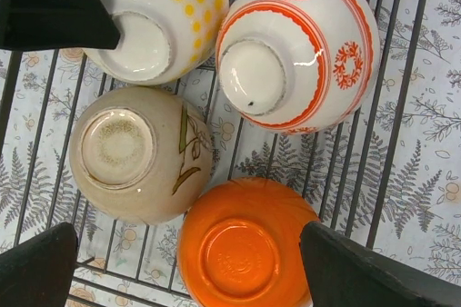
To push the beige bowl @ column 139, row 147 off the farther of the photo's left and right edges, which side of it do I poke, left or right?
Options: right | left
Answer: left
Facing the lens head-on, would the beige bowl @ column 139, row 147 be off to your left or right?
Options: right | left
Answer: right
